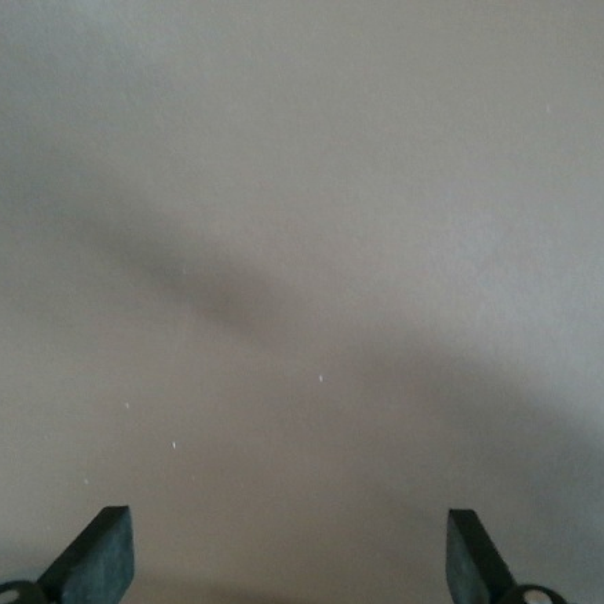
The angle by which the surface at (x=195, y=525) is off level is 0 deg.
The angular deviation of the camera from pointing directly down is 12 deg.
